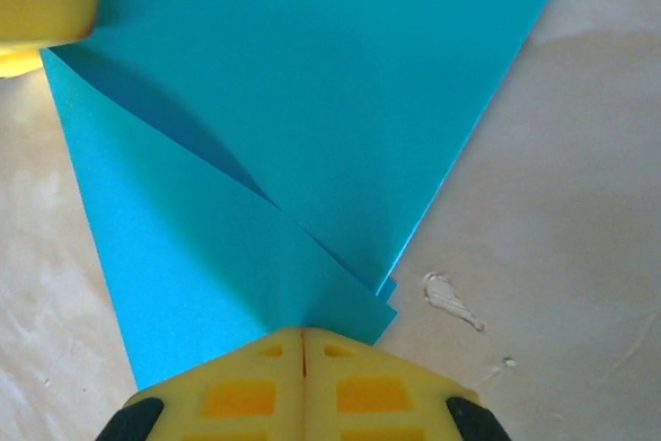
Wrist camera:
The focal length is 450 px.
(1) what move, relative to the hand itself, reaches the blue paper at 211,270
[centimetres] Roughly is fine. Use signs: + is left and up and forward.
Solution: 2, 1, 1
